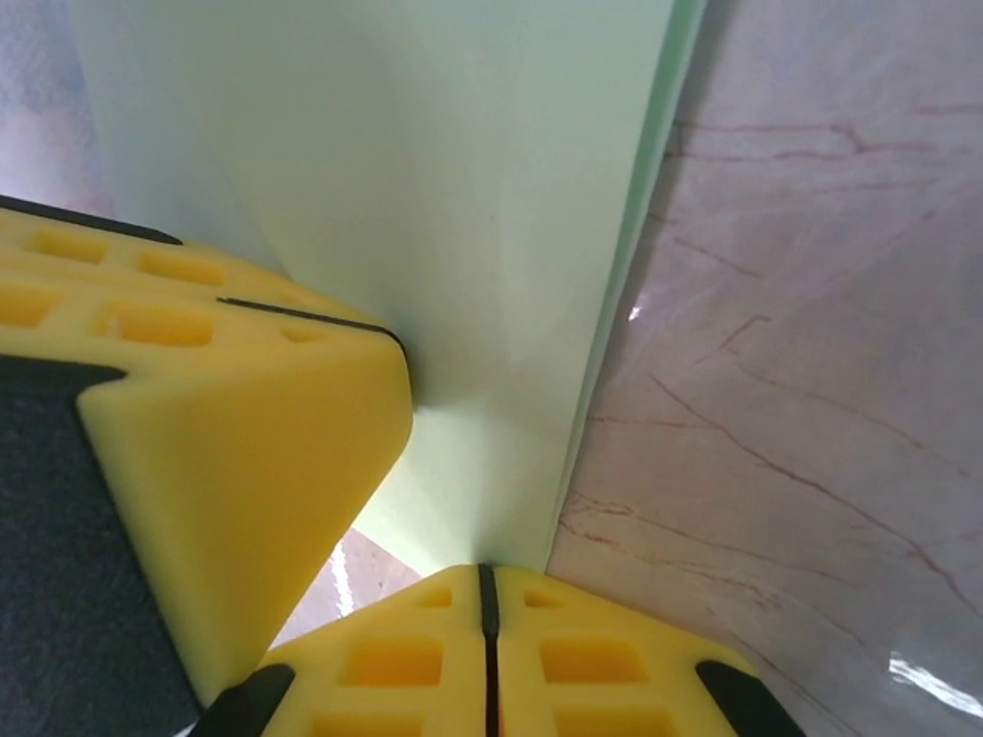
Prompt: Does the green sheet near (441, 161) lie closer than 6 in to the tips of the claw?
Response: Yep

